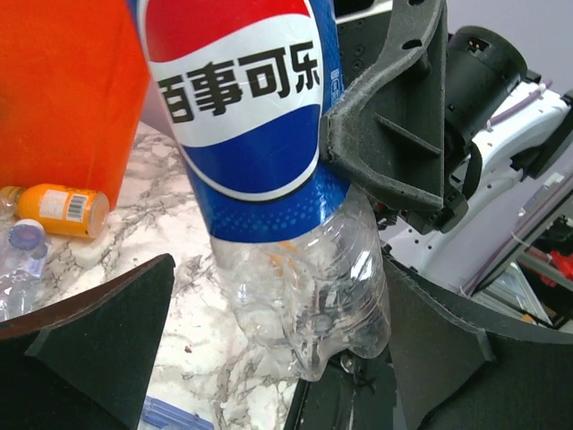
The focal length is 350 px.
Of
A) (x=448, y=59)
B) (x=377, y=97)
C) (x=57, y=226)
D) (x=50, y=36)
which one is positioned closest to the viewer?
(x=377, y=97)

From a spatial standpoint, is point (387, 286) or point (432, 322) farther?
point (387, 286)

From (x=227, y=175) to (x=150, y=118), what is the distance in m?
0.849

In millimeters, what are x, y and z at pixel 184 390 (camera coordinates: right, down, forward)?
(-114, 186, 379)

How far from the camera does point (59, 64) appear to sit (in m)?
0.382

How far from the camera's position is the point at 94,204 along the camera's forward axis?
450 millimetres

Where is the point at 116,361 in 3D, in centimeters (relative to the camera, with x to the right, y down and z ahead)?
(-4.8, 4.0, 9.8)

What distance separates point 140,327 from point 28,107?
0.418 m

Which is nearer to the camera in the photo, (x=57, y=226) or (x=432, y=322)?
(x=432, y=322)

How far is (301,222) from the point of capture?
0.302ft

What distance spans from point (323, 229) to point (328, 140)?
0.079ft

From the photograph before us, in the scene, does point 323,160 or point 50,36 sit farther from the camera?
point 50,36

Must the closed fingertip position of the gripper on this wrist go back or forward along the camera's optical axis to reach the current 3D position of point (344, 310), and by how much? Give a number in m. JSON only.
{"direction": "back", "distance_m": 0.039}

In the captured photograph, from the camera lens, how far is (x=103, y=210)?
47.9cm

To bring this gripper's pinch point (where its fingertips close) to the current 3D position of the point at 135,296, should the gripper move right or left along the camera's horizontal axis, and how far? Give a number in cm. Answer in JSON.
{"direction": "left", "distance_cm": 4.2}

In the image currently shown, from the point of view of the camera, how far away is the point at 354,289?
0.109 meters

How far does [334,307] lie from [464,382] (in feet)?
0.141

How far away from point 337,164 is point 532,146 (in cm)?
41.8

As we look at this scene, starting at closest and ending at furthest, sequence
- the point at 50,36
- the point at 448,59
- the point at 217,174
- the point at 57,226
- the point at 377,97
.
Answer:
the point at 217,174 < the point at 377,97 < the point at 448,59 < the point at 50,36 < the point at 57,226

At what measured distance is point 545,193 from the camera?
68.3 centimetres

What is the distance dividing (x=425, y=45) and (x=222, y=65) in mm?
101

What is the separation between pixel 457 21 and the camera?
0.613 m

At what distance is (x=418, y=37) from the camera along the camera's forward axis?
0.465 feet

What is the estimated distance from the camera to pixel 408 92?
0.504 feet

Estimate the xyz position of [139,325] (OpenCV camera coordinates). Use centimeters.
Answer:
(-4.8, 3.4, 11.2)

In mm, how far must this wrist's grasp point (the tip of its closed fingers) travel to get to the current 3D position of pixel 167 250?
423

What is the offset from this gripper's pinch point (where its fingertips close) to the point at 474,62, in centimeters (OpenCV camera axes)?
(12.4, -11.9, 7.2)
